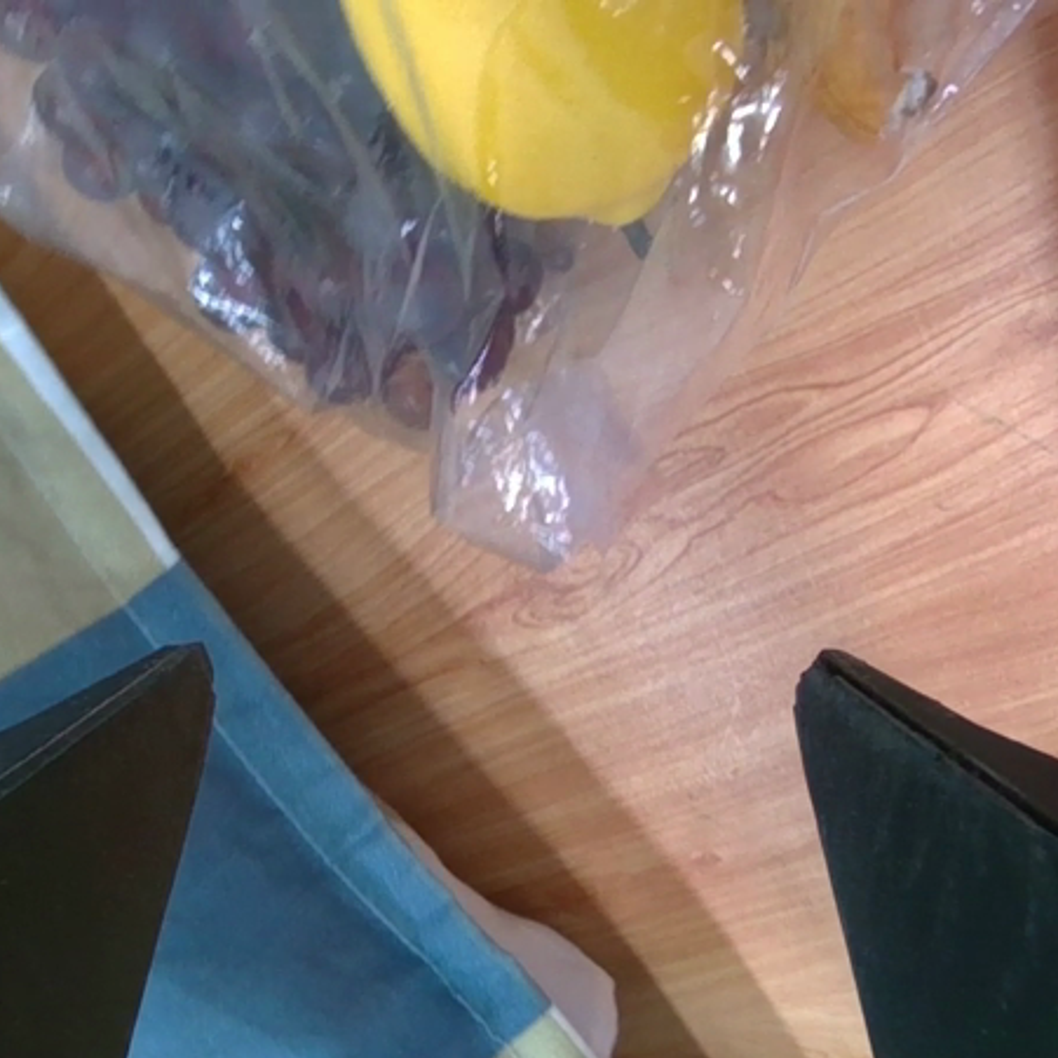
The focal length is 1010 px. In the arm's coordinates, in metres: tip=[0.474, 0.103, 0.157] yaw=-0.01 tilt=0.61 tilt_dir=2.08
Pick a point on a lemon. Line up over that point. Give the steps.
Lemon: pixel (573, 57)
Where the gripper would land: (676, 446)
Offset right in the picture ≈ -0.003 m
Offset up in the picture ≈ 0.087 m
Picture right, in the arm's axes = (cos(yaw), sin(yaw)) = (cos(-0.01), sin(-0.01)) = (1.000, -0.010)
Picture up, in the arm's axes = (-sin(yaw), cos(yaw)) = (0.010, 1.000)
Move = offset right × picture right + offset up × picture up = -0.003 × (1.000, -0.010) + 0.087 × (0.010, 1.000) = (-0.002, 0.087) m
Target = tip + move = (0.474, 0.103) + (-0.002, 0.087) = (0.472, 0.190) m
Distance to move = √((-0.002)² + 0.087²) = 0.087 m
Already lined up (within 0.02 m)? 0.087 ≥ 0.02, so no
